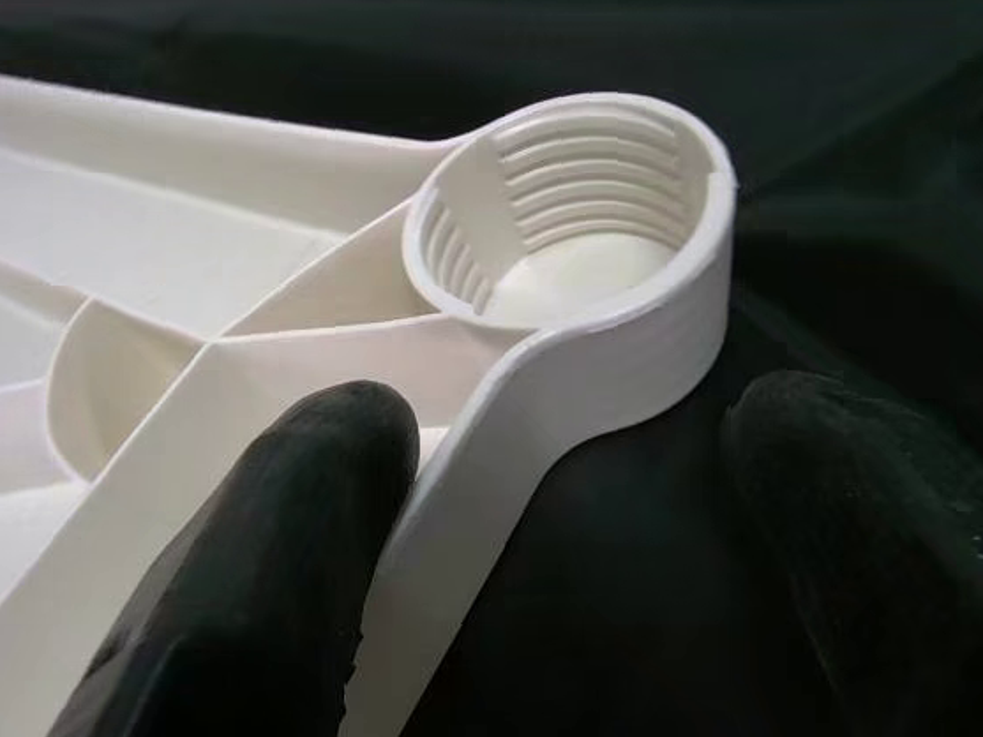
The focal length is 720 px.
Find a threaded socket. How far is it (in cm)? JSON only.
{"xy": [565, 228], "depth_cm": 14.1}
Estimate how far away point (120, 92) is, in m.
0.205
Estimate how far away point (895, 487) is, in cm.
6.5
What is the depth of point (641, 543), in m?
0.105
